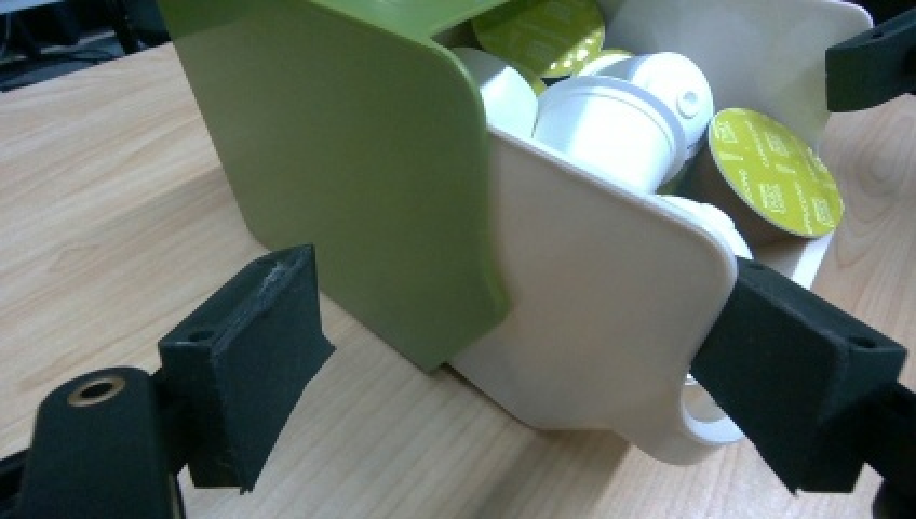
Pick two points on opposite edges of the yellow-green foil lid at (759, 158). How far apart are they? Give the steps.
Actual size: about 5.6 cm
Opposite edges: (716, 115), (832, 231)
Size in pixels = sqrt((832 - 716)^2 + (231 - 115)^2) = 164 px
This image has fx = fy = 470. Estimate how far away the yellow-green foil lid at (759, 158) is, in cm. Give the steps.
Distance = focal length * actual size / size in pixels = 470 * 5.6 / 164 = 16.0 cm
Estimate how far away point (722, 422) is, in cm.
10.1
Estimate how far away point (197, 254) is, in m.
0.224
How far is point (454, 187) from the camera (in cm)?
10.9
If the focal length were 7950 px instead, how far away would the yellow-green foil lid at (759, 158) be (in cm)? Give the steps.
Distance = focal length * actual size / size in pixels = 7950 * 5.6 / 164 = 271.5 cm
